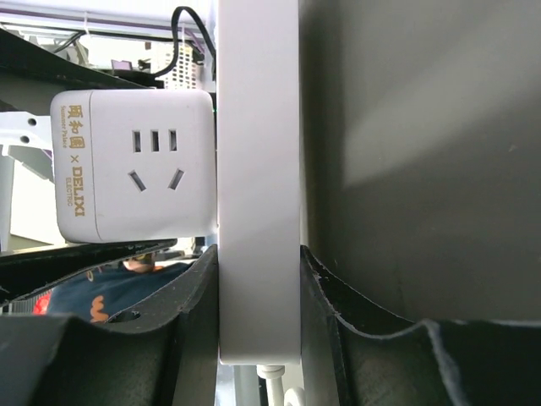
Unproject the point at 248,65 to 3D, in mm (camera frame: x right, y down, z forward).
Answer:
(-8, -51, 120)

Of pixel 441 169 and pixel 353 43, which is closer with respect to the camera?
pixel 441 169

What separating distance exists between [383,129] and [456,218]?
0.120 feet

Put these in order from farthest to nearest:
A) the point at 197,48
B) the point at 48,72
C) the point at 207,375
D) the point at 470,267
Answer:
the point at 197,48, the point at 48,72, the point at 207,375, the point at 470,267

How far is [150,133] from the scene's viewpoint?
12.0 cm

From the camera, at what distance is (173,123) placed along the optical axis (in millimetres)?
120

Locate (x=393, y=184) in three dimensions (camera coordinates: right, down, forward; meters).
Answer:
(0.034, -0.006, 0.093)

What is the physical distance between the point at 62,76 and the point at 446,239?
13.8 centimetres

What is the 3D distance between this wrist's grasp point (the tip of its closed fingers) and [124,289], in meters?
1.198

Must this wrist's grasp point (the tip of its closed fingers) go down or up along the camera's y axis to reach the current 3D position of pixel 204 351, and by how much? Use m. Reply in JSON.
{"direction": "down", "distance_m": 0.019}

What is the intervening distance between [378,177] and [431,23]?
0.137 feet

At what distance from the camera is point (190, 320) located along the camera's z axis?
0.073 meters

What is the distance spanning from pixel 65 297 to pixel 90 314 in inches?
4.76

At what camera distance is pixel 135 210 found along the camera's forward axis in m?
0.121

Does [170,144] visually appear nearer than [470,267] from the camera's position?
No

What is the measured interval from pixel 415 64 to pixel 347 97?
0.121 feet

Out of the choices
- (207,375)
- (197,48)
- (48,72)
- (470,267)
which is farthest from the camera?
(197,48)

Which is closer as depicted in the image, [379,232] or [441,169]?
[441,169]

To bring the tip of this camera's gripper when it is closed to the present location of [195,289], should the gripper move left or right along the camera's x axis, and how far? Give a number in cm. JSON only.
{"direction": "left", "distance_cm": 1.7}

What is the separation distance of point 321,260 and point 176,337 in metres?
0.093

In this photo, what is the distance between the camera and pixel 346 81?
11.8cm

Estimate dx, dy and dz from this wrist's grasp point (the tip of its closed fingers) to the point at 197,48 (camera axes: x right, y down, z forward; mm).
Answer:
(-147, -345, 530)

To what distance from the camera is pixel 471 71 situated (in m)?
0.066

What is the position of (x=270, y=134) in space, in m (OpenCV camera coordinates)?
(0.000, -0.026, 0.121)

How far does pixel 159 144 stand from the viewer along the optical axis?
0.120m

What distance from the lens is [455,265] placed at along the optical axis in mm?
72

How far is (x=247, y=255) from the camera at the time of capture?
12.1 centimetres
